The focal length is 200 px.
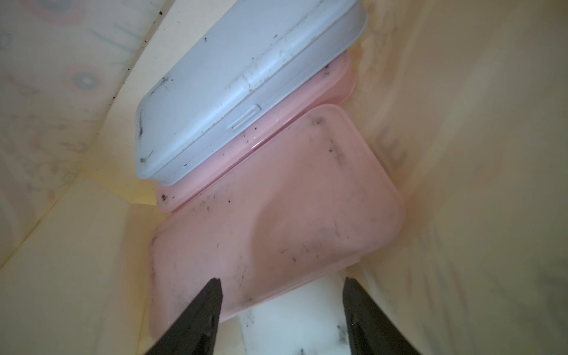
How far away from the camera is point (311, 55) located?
0.390 ft

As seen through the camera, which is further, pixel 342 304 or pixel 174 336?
pixel 342 304

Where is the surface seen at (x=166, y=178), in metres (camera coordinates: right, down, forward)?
(-0.095, 0.003, 0.164)

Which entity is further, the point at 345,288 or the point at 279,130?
the point at 279,130

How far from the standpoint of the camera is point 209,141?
0.477 ft

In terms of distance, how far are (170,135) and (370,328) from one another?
0.158 metres

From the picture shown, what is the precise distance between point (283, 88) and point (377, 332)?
4.85 inches

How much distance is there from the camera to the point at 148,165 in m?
0.152

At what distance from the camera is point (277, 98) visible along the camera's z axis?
0.440 feet

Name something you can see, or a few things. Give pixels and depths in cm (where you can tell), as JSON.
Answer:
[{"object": "white pencil case", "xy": [292, 317]}, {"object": "blue-grey pencil case", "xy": [234, 83], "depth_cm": 12.5}]

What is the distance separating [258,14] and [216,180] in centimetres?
11.4

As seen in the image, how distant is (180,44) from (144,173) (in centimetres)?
10.6

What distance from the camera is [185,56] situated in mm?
171

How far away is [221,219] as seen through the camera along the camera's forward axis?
152 millimetres

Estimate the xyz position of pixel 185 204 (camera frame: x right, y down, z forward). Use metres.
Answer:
(-0.086, 0.024, 0.177)

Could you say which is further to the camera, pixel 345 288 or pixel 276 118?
pixel 276 118

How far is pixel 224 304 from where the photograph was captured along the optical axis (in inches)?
5.26

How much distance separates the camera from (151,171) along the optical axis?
153mm
